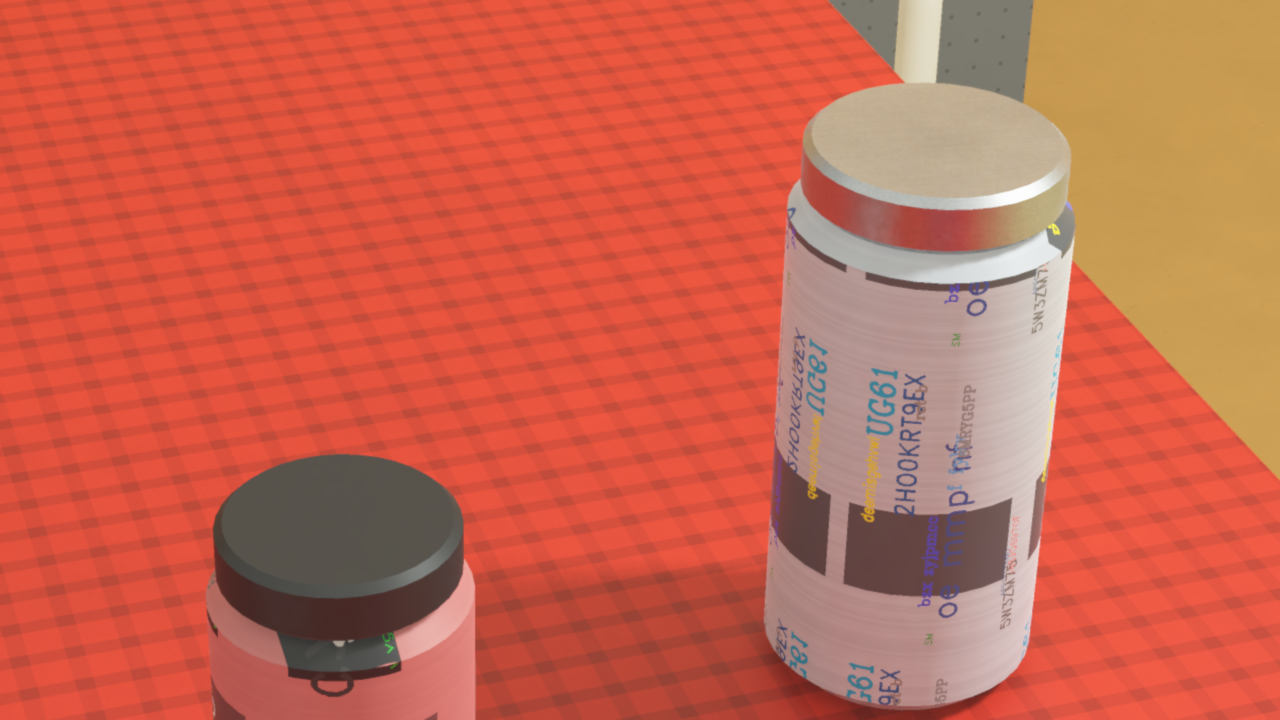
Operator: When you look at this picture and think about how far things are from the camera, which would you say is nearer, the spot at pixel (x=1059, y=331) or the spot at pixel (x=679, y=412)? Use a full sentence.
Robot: Of the spot at pixel (x=1059, y=331) and the spot at pixel (x=679, y=412), the camera is closer to the spot at pixel (x=1059, y=331).
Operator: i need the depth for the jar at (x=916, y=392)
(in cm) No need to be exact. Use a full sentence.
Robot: Along the camera's viewing axis, the jar at (x=916, y=392) is 73 centimeters out.
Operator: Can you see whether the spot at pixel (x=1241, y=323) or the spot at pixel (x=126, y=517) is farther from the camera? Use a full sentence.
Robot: Of the spot at pixel (x=1241, y=323) and the spot at pixel (x=126, y=517), the more distant from the viewpoint is the spot at pixel (x=1241, y=323).
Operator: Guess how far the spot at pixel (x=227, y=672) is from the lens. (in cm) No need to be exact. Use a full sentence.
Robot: The spot at pixel (x=227, y=672) has a depth from the camera of 68 centimeters.
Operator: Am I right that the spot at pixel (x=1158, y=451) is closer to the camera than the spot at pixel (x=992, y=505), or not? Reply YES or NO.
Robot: NO
